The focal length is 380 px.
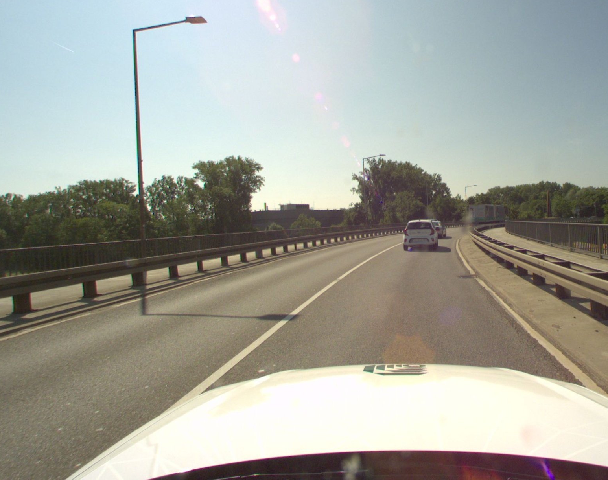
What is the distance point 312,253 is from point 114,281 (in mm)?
8932

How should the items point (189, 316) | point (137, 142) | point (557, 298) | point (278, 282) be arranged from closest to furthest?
point (557, 298) → point (189, 316) → point (278, 282) → point (137, 142)

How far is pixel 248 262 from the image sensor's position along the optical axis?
14807 millimetres

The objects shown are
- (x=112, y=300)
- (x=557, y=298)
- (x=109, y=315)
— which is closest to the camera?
(x=557, y=298)

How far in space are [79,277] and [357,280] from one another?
5636mm

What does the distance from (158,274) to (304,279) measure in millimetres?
4858

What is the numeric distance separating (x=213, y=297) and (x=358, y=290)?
2.96 m

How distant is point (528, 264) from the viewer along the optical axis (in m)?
6.65

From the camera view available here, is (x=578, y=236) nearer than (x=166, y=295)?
No

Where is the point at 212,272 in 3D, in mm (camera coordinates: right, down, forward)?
(-2563, 947, 12438)

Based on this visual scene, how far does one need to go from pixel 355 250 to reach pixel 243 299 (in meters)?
12.0

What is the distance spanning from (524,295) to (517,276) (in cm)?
207

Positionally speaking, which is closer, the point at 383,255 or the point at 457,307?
the point at 457,307

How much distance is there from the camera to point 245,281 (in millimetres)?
10571

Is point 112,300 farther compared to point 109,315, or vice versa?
point 112,300

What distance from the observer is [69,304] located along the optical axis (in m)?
8.32

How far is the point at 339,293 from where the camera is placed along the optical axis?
813 cm

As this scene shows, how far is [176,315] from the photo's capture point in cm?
710

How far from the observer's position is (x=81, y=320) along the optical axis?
7.19 meters

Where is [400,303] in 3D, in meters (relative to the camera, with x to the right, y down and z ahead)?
(1.78, 1.15, 6.78)

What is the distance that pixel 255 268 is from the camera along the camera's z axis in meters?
13.3

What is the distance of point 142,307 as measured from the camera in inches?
319

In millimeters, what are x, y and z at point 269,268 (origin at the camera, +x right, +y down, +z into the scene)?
(-993, 934, 13311)
